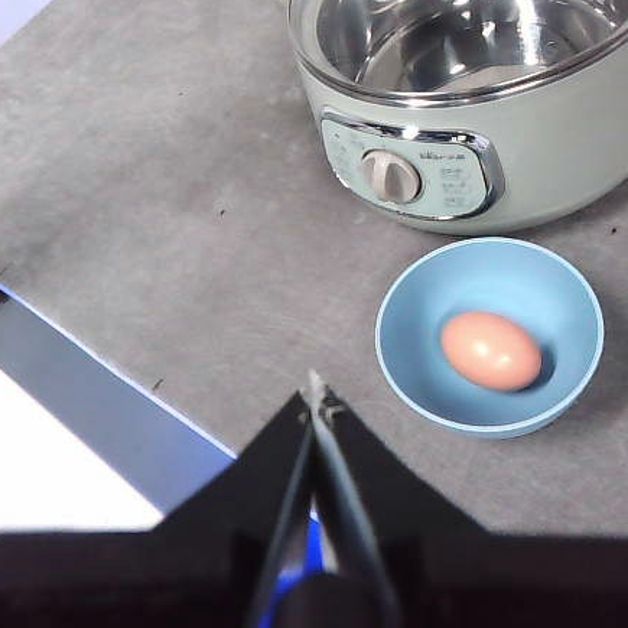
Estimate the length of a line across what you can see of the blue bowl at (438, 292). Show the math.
Physical size ≈ 11.5 cm
Edge pixels: (444, 424), (534, 244)
Size in the image = √((534 − 444)² + (424 − 244)²) = 201 px
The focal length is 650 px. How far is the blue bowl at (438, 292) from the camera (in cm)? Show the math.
Distance from the camera = focal length × physical size ÷ size in the image = 650 × 11.5 ÷ 201 = 37.2 cm
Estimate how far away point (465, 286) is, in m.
0.41
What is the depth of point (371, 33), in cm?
49.4
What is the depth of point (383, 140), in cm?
37.9
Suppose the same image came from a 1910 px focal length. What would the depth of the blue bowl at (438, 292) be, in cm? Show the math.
Distance from the camera = focal length × physical size ÷ size in the image = 1910 × 11.5 ÷ 201 = 109.3 cm
